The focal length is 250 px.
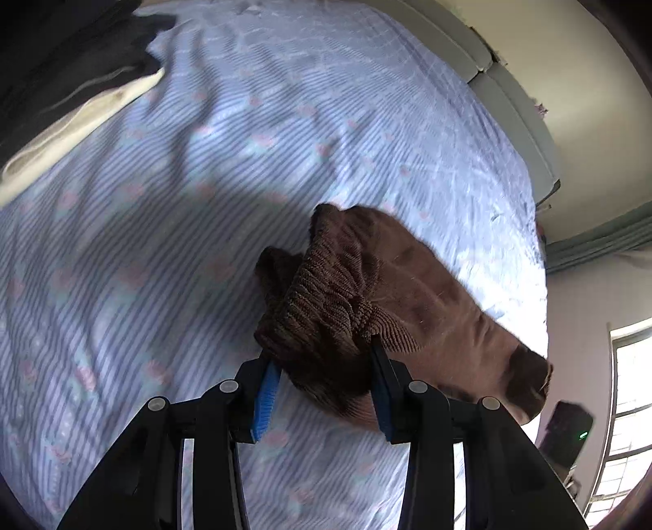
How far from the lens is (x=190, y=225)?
0.546ft

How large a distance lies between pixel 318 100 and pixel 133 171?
24.7 cm

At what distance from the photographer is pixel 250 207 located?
0.642 feet

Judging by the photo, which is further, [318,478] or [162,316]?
[318,478]

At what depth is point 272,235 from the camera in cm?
20.1

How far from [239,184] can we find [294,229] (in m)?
0.06

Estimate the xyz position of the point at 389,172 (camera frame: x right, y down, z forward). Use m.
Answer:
(0.089, -0.138, 0.305)

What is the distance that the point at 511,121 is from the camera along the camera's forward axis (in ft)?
3.08

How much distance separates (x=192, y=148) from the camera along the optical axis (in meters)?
0.18

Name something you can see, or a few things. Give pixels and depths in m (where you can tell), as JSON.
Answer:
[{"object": "padded headboard", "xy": [509, 94]}, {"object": "window", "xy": [628, 408]}, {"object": "striped bed sheet", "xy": [162, 204], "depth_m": 0.158}]

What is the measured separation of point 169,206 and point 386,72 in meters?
0.61

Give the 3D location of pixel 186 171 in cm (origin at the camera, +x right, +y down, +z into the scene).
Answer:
(-11.3, -8.6, 17.2)

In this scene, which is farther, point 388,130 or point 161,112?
point 388,130

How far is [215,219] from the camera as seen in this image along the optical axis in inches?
7.00

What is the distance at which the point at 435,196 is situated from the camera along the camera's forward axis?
1.147ft

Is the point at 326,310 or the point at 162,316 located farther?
the point at 162,316

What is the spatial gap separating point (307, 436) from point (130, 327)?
15.7cm

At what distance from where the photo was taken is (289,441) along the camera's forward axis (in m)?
0.17
